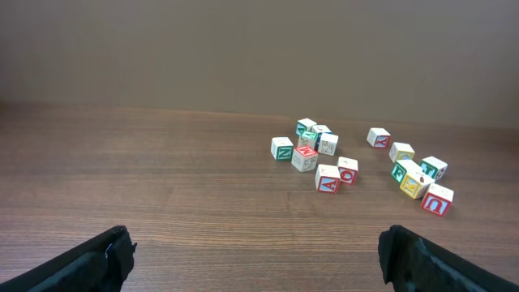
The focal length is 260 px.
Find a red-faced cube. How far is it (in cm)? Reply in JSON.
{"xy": [436, 202], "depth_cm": 36.3}
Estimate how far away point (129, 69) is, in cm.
56.2
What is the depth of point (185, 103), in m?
0.608
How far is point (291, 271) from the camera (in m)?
0.274
